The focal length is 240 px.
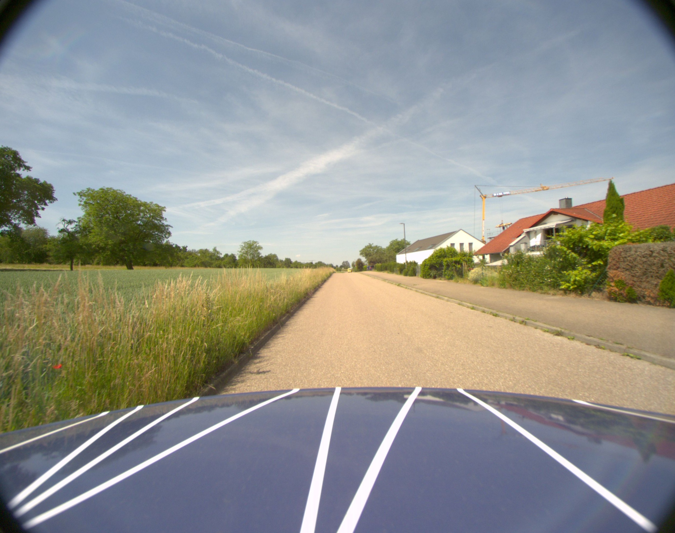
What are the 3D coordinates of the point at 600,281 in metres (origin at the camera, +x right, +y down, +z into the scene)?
(8.33, 0.40, 7.54)

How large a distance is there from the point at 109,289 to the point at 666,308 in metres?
16.9

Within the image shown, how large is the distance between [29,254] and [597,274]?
4699 inches

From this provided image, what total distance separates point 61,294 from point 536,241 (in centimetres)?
3013

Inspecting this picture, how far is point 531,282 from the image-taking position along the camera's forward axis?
986cm

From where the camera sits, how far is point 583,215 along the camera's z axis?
18216 millimetres

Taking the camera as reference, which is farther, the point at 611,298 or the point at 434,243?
the point at 434,243

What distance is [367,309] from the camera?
927cm

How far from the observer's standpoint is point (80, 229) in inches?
1610

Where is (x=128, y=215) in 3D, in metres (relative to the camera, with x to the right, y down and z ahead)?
(-38.77, -9.89, 43.69)

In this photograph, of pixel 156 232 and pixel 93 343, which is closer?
pixel 93 343

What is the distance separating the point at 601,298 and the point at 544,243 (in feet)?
55.5

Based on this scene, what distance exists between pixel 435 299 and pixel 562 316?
4861mm

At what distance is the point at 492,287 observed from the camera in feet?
40.0

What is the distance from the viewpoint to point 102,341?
2391 mm

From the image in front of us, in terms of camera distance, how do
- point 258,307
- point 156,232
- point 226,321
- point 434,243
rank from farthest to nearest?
1. point 156,232
2. point 434,243
3. point 258,307
4. point 226,321

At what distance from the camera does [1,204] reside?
3509cm

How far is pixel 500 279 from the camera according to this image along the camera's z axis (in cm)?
1202

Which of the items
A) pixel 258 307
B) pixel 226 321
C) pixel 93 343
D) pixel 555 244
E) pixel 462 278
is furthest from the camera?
pixel 462 278

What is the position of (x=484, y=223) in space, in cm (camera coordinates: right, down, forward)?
(3018, -953, 4907)

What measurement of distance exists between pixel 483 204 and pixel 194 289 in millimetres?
55385

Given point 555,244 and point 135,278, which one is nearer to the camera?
point 555,244

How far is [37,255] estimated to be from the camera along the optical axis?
7119 cm
